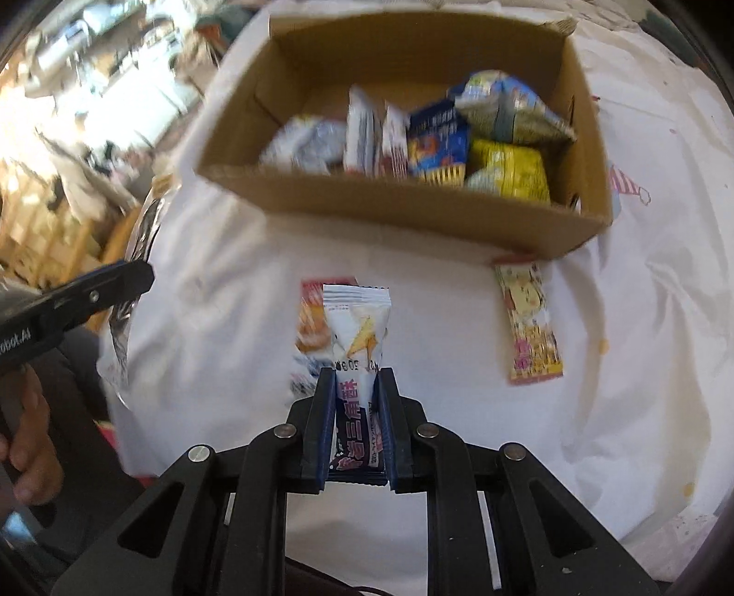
So which is further, the spot at [513, 391] or the spot at [504, 480]?
=> The spot at [513, 391].
The spot at [278, 412] or the spot at [575, 414], farther from camera?
=> The spot at [278, 412].
The spot at [195, 143] vs the spot at [270, 77]: is the first one farther from the camera? Reply YES or NO.
=> YES.
